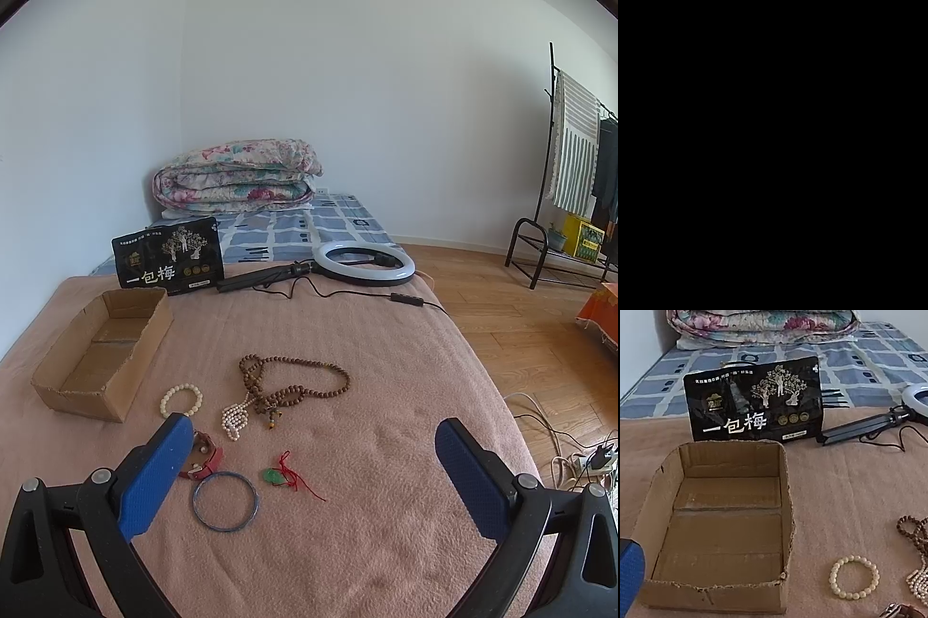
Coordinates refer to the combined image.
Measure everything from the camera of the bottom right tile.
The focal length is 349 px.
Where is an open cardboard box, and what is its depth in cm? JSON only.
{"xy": [722, 530], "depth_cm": 43.9}
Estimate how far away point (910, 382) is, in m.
0.914
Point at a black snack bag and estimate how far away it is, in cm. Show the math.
Pixel: (756, 400)
Endpoints: (687, 409), (821, 397)
Span in the image = √((821 - 687)² + (409 - 397)²) = 135 px
Physical span ≈ 23.7 cm
Distance = focal length · physical span / span in the image = 349 · 23.7 / 135 = 61.3 cm
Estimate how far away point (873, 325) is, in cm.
159.5
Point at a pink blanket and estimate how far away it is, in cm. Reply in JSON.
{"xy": [841, 485], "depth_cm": 52.5}
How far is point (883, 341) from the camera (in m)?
1.343
